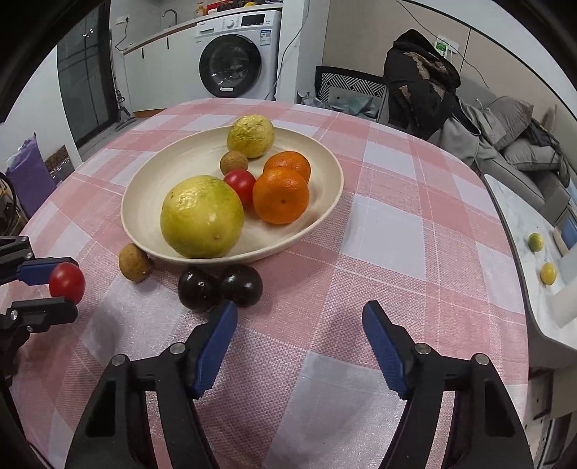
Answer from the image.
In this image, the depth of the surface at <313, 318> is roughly 13 centimetres.
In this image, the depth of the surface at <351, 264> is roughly 16 centimetres.
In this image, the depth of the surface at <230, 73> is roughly 118 centimetres.
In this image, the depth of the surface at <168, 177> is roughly 20 centimetres.
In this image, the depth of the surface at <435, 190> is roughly 24 centimetres.
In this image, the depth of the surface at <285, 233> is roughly 17 centimetres.
